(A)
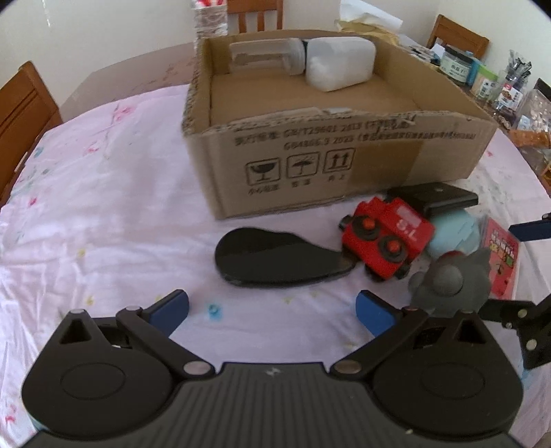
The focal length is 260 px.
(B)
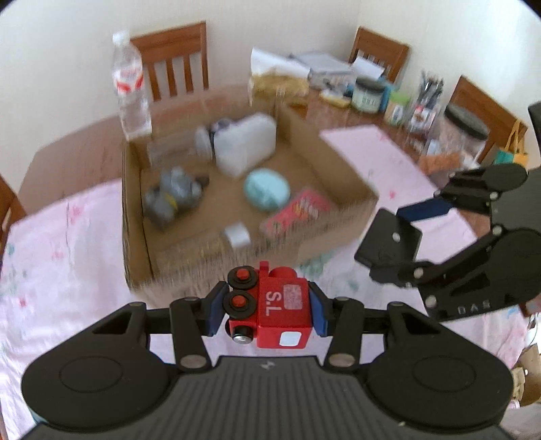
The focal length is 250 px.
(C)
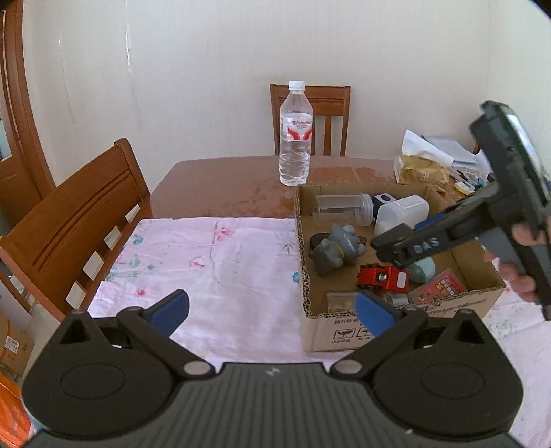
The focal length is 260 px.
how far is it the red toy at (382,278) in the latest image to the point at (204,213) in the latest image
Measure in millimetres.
approximately 341 mm
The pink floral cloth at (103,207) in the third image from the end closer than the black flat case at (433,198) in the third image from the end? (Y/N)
N
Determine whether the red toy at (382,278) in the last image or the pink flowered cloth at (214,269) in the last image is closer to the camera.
the red toy
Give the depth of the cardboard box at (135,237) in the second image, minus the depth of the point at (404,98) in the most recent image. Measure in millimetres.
-864 mm
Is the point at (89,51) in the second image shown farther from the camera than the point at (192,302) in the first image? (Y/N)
Y
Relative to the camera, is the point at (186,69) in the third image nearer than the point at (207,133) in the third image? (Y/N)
Y
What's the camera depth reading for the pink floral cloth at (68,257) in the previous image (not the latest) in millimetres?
approximately 262 mm
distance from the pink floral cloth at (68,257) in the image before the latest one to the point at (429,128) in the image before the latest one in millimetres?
approximately 725 mm
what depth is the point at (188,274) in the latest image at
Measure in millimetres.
approximately 348 mm
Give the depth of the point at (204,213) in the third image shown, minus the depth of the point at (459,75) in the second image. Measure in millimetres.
-245 mm
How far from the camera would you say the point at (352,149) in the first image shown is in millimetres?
approximately 147 mm
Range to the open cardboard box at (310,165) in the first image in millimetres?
approximately 153 mm
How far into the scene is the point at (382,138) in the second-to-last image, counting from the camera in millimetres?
approximately 460 mm
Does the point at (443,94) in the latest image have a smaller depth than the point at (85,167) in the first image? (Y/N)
N
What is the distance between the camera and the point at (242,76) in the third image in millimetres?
approximately 1067 mm
